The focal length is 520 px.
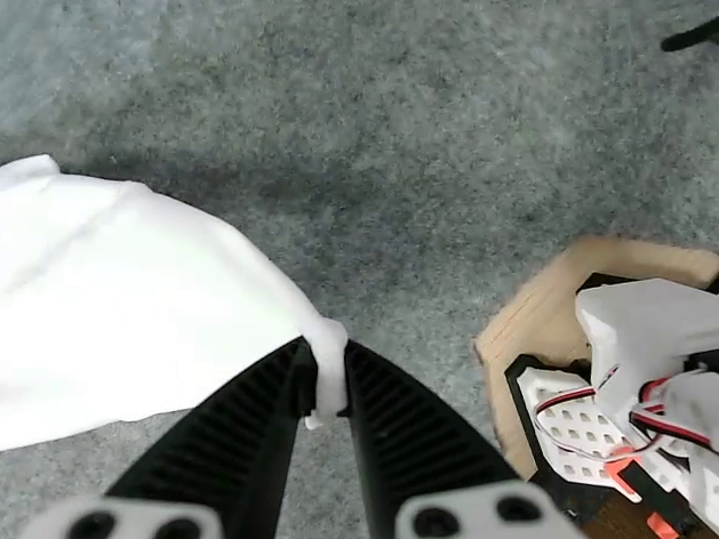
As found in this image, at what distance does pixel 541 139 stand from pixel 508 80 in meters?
0.032

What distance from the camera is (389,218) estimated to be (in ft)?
0.839

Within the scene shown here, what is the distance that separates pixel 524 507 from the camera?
77mm

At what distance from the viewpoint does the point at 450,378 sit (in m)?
0.270

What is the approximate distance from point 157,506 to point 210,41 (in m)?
0.220

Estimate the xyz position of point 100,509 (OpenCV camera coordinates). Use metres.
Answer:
(-0.037, 0.034, 0.074)

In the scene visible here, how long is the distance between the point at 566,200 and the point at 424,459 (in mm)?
196

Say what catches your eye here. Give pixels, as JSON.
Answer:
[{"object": "white shirt", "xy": [121, 305]}]

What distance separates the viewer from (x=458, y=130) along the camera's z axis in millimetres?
248

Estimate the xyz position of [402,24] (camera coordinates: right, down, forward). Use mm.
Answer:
(20, -113, 239)

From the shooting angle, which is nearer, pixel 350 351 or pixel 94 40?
pixel 350 351

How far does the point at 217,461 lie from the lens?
88 millimetres

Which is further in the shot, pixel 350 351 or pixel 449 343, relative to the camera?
pixel 449 343

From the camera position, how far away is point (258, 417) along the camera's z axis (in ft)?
0.328

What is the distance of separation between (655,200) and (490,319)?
0.313ft

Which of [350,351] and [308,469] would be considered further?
[308,469]

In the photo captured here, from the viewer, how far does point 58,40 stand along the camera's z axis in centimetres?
24.2

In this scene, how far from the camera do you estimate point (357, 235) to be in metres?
0.257
